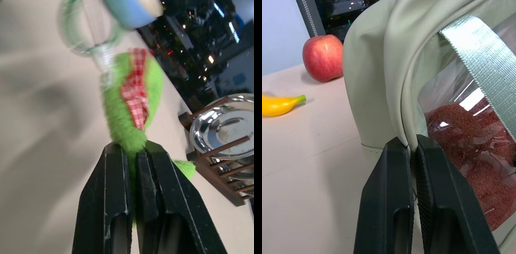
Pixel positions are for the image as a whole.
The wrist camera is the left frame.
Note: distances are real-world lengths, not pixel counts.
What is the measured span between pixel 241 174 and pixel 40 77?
0.446m

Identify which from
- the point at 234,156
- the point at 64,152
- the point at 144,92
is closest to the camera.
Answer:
the point at 144,92

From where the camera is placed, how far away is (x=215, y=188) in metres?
0.444

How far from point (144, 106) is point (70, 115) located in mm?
97

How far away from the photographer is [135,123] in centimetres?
8.7

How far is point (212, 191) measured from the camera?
0.420m

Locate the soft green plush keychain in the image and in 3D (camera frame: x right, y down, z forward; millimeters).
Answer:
(130, 113), at (2, -6, 89)

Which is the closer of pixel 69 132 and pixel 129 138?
pixel 129 138

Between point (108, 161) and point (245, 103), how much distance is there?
427 mm

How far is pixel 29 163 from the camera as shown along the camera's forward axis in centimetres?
12.5

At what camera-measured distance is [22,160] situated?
0.401 ft

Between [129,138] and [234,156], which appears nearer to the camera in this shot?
[129,138]

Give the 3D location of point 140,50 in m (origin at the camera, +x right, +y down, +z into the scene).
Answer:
(0.007, -0.041, 0.113)

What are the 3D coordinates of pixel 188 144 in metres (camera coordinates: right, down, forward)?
(0.122, 0.035, 0.434)

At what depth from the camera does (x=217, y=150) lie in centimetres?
38.9

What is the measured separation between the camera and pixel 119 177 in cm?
6.7

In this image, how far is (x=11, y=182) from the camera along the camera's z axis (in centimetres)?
11.1

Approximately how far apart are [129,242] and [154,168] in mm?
24
